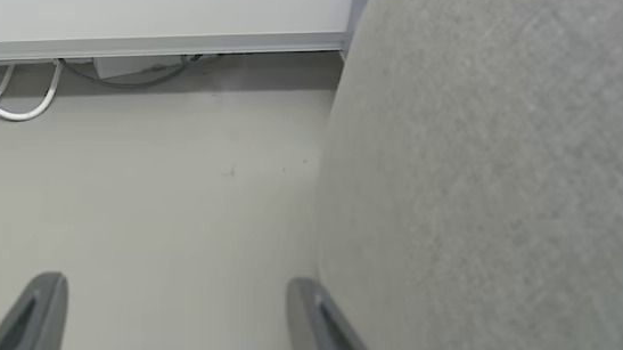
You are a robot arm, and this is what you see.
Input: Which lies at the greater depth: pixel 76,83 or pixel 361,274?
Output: Pixel 76,83.
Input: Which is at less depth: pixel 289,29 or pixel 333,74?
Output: Pixel 289,29.
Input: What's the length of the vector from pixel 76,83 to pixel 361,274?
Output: 536 mm.
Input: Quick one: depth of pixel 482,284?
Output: 157 mm.
